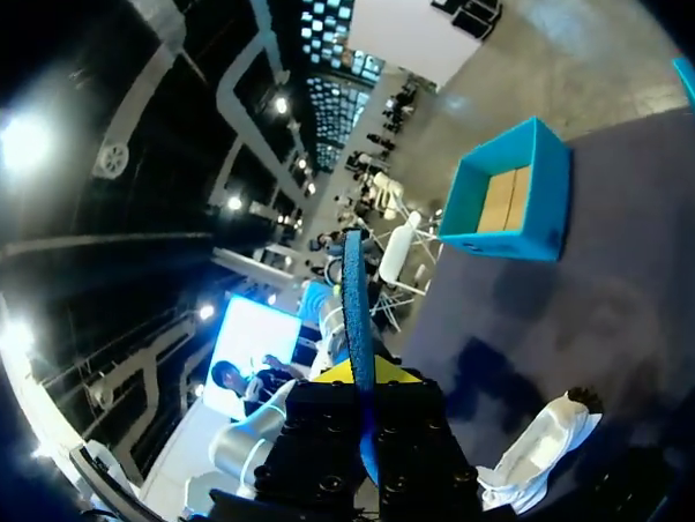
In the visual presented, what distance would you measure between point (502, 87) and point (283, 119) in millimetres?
6053

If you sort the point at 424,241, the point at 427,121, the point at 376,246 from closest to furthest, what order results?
the point at 424,241, the point at 376,246, the point at 427,121

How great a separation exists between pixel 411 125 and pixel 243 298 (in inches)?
237.67

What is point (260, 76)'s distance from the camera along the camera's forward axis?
448.5cm

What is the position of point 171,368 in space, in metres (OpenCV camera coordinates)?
(-4.749, 2.771, 4.718)

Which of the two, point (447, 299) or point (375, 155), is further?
point (375, 155)

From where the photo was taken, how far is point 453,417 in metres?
0.502

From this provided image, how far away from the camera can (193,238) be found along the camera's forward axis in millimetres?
5102

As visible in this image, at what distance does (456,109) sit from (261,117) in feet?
16.107

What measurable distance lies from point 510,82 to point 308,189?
618.7cm

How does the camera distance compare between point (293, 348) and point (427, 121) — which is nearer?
point (293, 348)

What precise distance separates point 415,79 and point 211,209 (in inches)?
247.05

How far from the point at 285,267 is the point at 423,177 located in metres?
4.312

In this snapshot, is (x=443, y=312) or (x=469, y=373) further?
(x=443, y=312)

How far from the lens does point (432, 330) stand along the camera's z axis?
804 millimetres

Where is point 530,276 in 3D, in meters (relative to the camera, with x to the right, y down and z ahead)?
(0.415, 0.033, 0.439)

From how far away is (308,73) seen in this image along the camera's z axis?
5573 millimetres

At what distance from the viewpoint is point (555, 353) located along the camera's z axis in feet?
0.988

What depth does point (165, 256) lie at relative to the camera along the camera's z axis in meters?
4.316

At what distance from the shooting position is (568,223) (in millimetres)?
353

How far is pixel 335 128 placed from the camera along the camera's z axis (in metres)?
6.914

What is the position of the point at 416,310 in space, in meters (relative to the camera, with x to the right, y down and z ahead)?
(0.803, 0.577, 2.737)

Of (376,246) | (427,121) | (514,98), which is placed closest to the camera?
(514,98)
